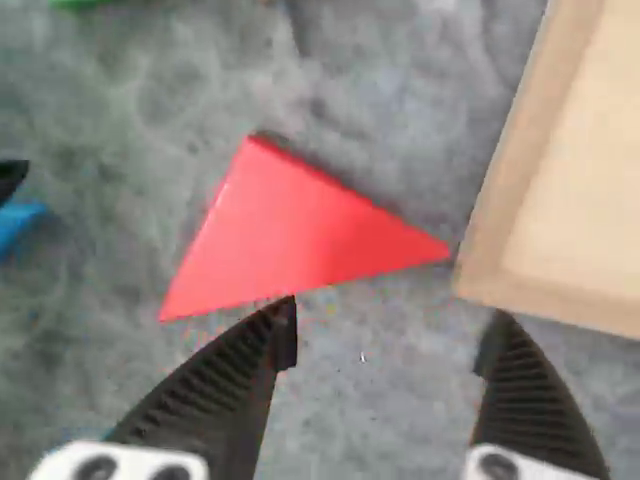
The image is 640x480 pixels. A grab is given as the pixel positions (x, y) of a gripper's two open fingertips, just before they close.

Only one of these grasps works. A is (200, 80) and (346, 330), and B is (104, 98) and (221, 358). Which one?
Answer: A

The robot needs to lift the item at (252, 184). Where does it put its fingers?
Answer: [[177, 138], [358, 321]]

